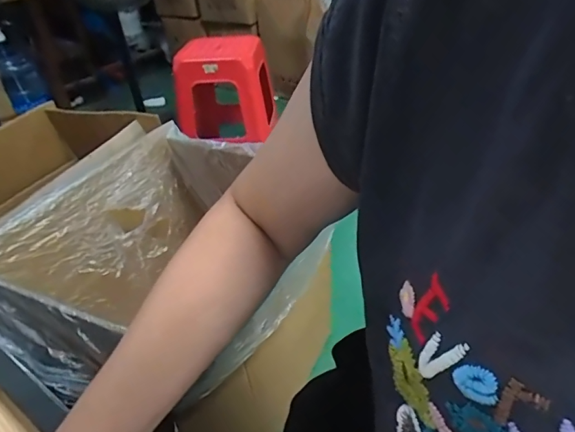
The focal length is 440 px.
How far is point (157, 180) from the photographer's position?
891mm

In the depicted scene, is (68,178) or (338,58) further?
(68,178)

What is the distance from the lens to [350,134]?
0.854ft

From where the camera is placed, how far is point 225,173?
33.81 inches

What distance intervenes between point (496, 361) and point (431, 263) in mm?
57

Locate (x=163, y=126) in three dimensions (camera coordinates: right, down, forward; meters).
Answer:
(-0.260, -0.188, 0.915)

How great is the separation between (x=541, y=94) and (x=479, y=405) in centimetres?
14.5

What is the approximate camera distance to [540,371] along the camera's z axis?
18.9 centimetres

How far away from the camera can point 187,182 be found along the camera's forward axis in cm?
96.5

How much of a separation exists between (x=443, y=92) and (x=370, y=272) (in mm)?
134

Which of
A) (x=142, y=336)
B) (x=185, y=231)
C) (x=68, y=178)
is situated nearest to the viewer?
(x=142, y=336)

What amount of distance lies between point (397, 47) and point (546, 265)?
4.94 inches

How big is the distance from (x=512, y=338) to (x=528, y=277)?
0.029m

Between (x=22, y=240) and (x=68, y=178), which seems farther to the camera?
(x=68, y=178)

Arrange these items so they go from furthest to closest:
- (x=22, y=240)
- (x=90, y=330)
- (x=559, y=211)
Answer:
1. (x=22, y=240)
2. (x=90, y=330)
3. (x=559, y=211)

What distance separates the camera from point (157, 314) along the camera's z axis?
11.76 inches

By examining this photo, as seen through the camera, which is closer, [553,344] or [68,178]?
[553,344]

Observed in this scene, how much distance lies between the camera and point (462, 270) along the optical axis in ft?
0.703

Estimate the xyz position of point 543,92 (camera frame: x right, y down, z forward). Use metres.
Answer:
(0.104, -0.050, 0.177)

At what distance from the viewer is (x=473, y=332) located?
8.21 inches

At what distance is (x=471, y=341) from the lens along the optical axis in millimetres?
210

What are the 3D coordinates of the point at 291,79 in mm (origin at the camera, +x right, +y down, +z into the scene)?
(22, -702, 2252)

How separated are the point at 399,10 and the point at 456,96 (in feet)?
0.168
